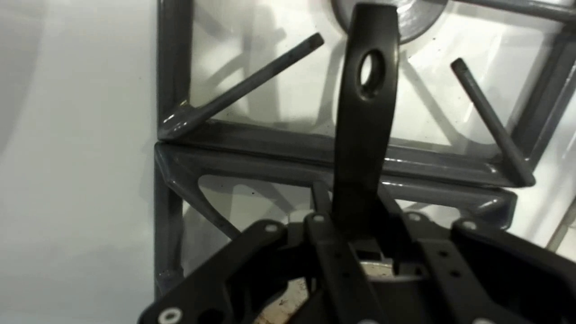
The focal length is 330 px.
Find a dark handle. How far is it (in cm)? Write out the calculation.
Location: (366, 101)
Edges: (337, 117), (391, 123)
Size in the image = sqrt((391 - 337)^2 + (123 - 117)^2) = 54 px
Real size: about 2.1 cm
Depth = focal length * real size / size in the image = 330 * 2.1 / 54 = 12.8 cm
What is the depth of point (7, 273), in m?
0.268
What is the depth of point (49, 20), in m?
0.195
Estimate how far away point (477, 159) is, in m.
0.236
